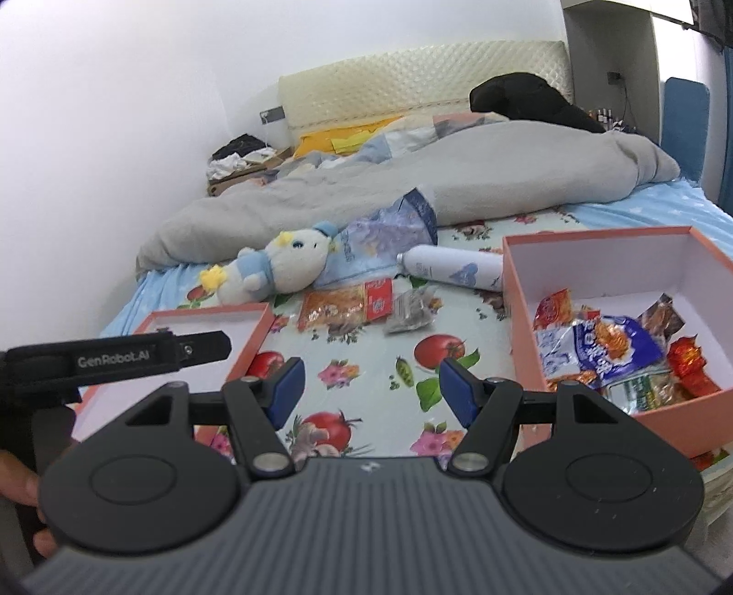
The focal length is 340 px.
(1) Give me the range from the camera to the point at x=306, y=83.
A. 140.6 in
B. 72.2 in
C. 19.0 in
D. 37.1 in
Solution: B
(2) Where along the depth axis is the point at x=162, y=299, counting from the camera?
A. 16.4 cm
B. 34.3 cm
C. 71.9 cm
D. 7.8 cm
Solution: C
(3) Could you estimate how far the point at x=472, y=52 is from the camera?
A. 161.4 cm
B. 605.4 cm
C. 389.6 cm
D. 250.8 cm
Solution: A
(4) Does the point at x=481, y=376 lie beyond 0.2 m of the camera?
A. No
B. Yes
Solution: B
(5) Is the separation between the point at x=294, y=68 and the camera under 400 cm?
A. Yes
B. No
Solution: A
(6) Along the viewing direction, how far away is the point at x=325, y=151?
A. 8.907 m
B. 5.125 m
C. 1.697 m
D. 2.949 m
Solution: C
